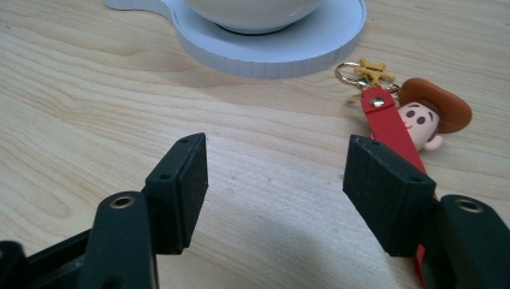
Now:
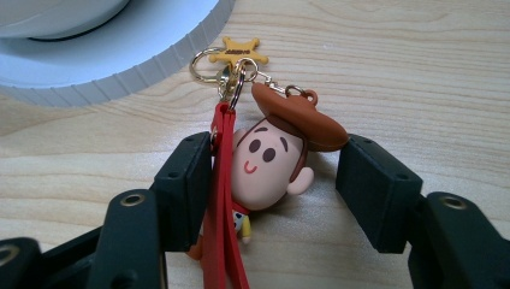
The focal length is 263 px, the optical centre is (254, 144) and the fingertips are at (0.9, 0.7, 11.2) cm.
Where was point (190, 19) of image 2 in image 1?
[336, 40]
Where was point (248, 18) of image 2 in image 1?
[372, 45]
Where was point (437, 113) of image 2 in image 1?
out of view
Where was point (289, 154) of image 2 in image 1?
[433, 124]
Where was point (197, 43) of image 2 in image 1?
[342, 55]
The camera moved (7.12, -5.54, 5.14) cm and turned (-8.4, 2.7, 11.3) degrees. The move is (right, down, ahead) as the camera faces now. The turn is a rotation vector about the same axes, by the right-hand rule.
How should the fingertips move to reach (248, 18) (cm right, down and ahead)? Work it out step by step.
Match in image 1: (372, 45)
Lens distortion: small
With the camera's turn undone = (372, 45) rotated by (8.4, -2.7, -11.3) degrees = (339, -21)
Disparity in x = 339 − 248 = 91 px
Pixels from centre = 339 − 254 = 85 px
Depth = (focal length × move right − pixels from centre × move ahead) / disparity = (263 × 7.12 − 85 × 5.14) / 91 = (1872.56 − 436.9) / 91 = 1435.66 / 91 = 15.8 cm
Right of the camera = (x − centre x) × depth / focal length = (248 − 254) × 15.8 / 263 = -0.4 cm
Down from the camera = (y − centre y) × depth / focal length = (18 − 144) × 15.8 / 263 = -7.6 cm
From the fingertips = (right, down, depth) − fingertips = (-0.4, -7.6, 15.8) − (0.9, 0.7, 11.2) = (-1.3, -8.3, 4.6) cm
Between the fingers? no
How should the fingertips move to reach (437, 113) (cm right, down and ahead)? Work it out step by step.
Match in image 1: out of view, so can't triangulate
Depth ≈ 12.0 cm
Right of the camera = (x − centre x) × depth / focal length = (437 − 254) × 12.0 / 263 = 8.3 cm
Down from the camera = (y − centre y) × depth / focal length = (113 − 144) × 12.0 / 263 = -1.4 cm
From the fingertips = (right, down, depth) − fingertips = (8.3, -1.4, 12.0) − (0.9, 0.7, 11.2) = (7.4, -2.1, 0.8) cm
Between the fingers? no
